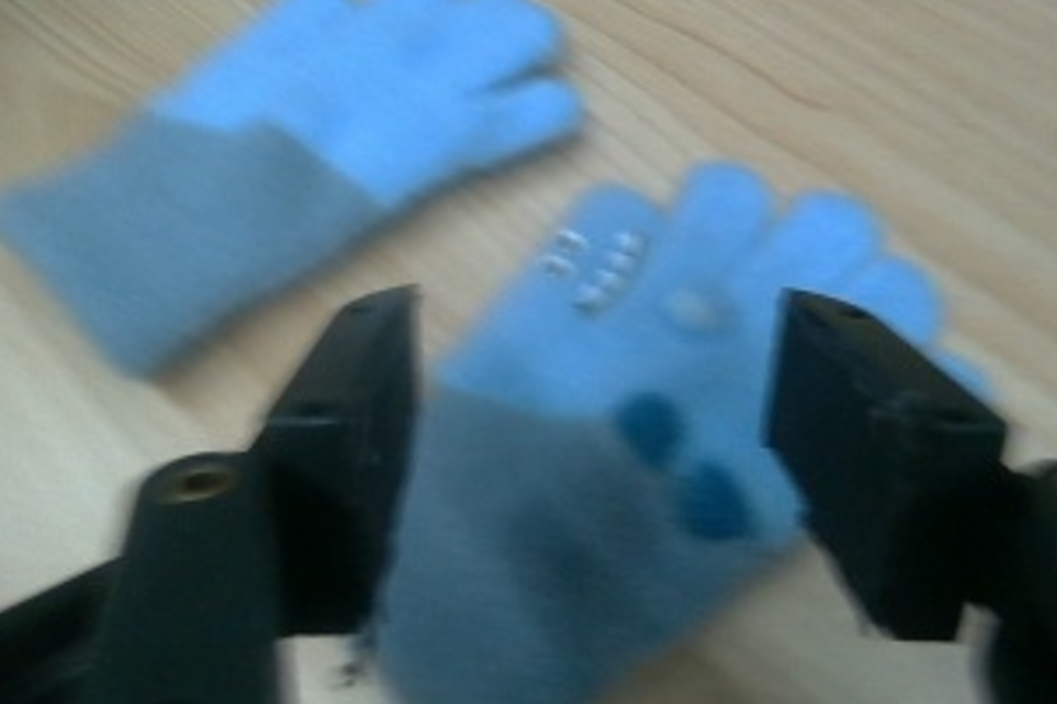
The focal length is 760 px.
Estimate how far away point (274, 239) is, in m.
0.16
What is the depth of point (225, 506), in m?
0.06
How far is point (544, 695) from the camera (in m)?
0.13
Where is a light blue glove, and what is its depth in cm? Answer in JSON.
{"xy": [379, 96], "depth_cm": 17.6}
